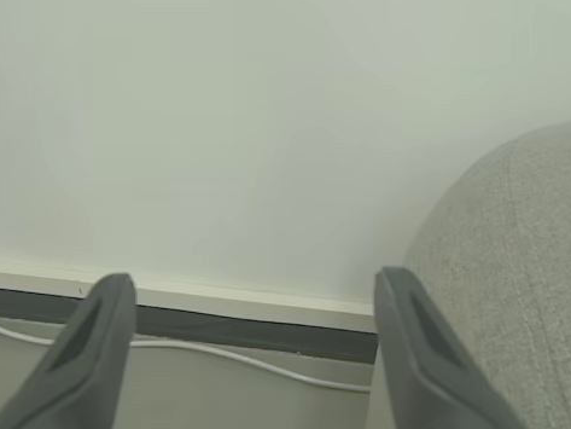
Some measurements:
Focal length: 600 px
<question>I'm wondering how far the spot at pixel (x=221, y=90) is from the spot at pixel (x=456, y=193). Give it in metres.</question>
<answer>0.229</answer>
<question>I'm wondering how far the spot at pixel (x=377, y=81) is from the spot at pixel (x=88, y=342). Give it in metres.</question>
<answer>0.388</answer>
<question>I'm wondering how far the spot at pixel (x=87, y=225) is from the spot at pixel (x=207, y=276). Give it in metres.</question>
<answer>0.128</answer>
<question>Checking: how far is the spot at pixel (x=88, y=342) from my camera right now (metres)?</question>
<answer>0.089</answer>
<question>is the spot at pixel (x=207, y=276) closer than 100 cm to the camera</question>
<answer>yes</answer>
